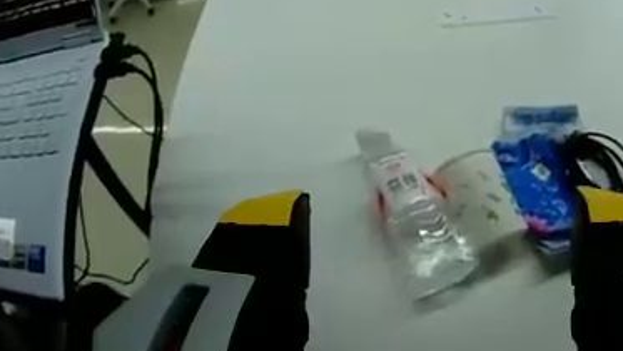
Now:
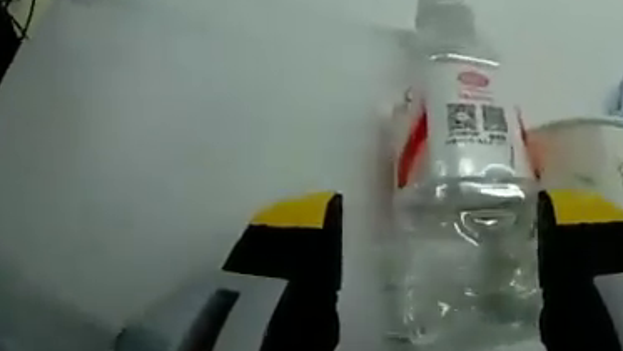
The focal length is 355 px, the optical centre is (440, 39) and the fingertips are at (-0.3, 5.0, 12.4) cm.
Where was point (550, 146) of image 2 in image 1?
[443, 178]
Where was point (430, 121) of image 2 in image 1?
[383, 192]
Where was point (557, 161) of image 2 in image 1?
[448, 183]
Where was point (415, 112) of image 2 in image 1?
[375, 192]
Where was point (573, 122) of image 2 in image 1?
[447, 163]
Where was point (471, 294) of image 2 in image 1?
[442, 263]
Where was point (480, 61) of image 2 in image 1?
[395, 156]
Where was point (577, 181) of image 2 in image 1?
[461, 189]
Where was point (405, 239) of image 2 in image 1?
[403, 255]
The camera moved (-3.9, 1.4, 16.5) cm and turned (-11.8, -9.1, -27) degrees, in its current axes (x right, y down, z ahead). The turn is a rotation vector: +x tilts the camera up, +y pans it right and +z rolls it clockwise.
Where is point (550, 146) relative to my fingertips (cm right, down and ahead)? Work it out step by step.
Same point in image 1: (443, 178)
Lens distortion: too large to triangulate
Depth by eye ≈ 14.0 cm
Right of the camera ≈ 4.7 cm
Down from the camera ≈ 4.5 cm
From the fingertips = (right, down, depth) - fingertips = (4.7, 4.5, 14.0) - (-0.3, 5.0, 12.4) = (5.0, -0.5, 1.6) cm
Would closing now pinch that exact spot? no
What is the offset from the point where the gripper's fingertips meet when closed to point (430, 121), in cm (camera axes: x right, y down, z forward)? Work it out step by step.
Same point in image 1: (383, 192)
Lens distortion: too large to triangulate
Depth by eye ≈ 13.0 cm
Right of the camera = (x - centre x) · depth / focal length = (430 - 440) · 13.0 / 355 = -0.4 cm
Down from the camera = (y - centre y) · depth / focal length = (121 - 39) · 13.0 / 355 = 3.0 cm
From the fingertips = (right, down, depth) - fingertips = (-0.4, 3.0, 13.0) - (-0.3, 5.0, 12.4) = (-0.1, -2.0, 0.6) cm
Would closing now pinch that exact spot? no
